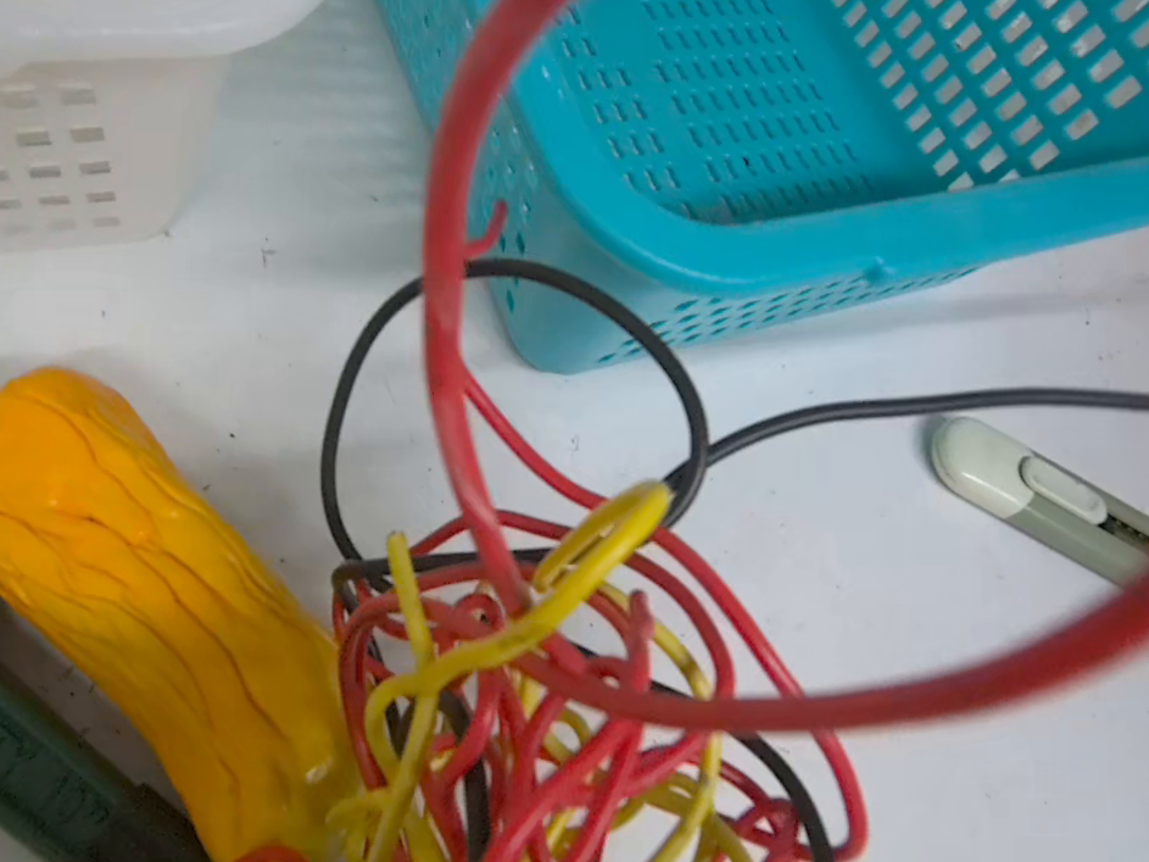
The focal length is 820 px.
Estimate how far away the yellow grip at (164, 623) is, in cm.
16.6
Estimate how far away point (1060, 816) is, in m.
0.25
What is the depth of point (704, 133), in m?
0.32
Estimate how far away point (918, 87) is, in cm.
32.5
